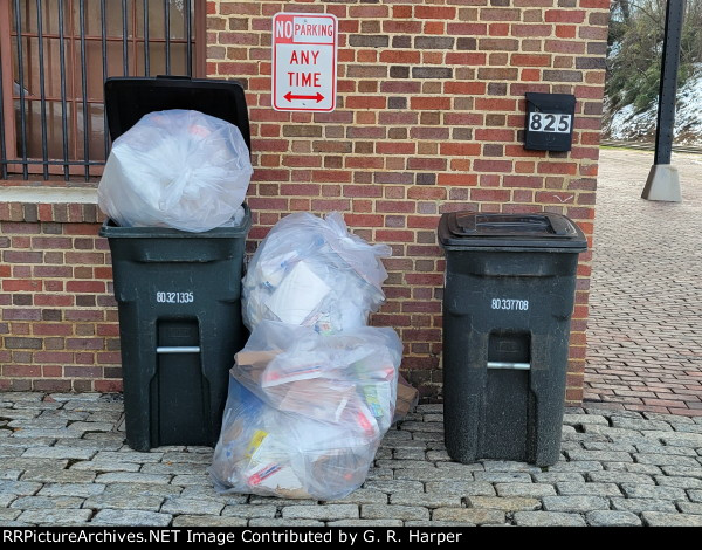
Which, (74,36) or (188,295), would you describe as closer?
(188,295)

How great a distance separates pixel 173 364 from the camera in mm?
4098

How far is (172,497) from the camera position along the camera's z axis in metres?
3.67

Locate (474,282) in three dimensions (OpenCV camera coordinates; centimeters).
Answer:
(56, 3, 396)

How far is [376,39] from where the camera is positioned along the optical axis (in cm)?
463

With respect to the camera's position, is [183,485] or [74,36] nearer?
[183,485]

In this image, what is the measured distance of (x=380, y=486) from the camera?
3.84 metres

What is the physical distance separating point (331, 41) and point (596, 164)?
157 centimetres

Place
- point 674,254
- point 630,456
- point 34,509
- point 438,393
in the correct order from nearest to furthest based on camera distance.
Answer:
point 34,509 < point 630,456 < point 438,393 < point 674,254

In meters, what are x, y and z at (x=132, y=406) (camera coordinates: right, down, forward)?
(-1.03, 0.62, 4.13)

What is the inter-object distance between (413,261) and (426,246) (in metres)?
0.11

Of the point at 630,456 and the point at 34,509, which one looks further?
the point at 630,456

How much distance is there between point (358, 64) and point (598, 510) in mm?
2536

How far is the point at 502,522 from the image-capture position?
139 inches

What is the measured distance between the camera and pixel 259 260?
410cm

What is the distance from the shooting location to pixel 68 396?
4.92m

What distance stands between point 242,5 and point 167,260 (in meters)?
1.53

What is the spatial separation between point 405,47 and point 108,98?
1557 millimetres

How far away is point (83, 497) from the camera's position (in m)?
3.65

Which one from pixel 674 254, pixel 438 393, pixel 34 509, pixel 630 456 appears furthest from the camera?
pixel 674 254

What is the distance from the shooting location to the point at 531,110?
463 centimetres

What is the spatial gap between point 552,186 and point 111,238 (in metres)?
2.34

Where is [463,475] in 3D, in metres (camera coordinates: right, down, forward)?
(0.51, 0.91, 3.97)
